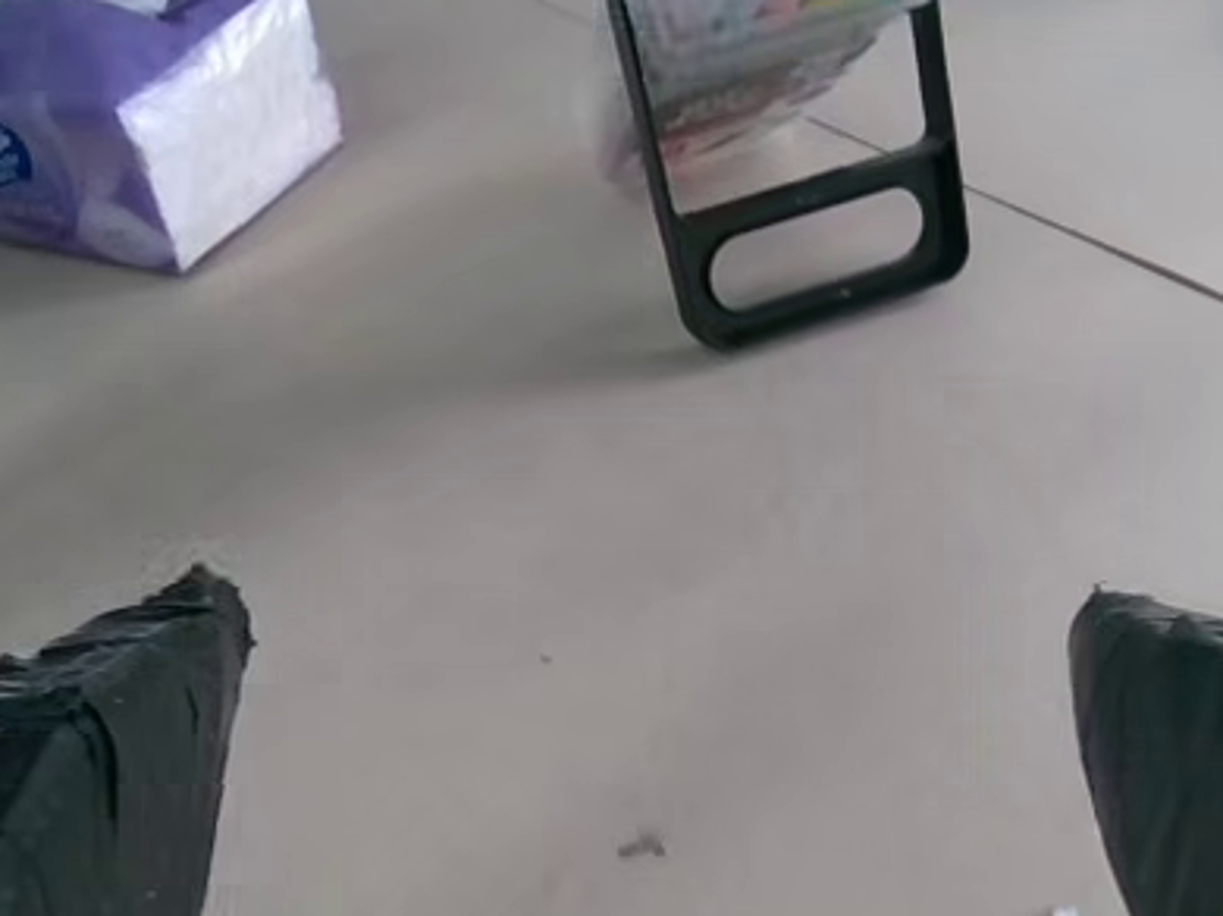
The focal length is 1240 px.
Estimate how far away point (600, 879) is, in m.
0.205
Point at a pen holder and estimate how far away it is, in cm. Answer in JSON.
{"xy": [923, 170], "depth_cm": 28.5}
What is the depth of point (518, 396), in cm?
30.3
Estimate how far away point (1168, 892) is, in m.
0.085
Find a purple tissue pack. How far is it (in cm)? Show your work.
Position in the image: (86, 127)
Opposite edges: (112, 3), (132, 266)
Apparent size = √((132 − 112)² + (266 − 3)²) = 264 px
Real size ≈ 8.0 cm
Depth = focal length × real size / apparent size = 1240 × 8.0 / 264 = 37.6 cm
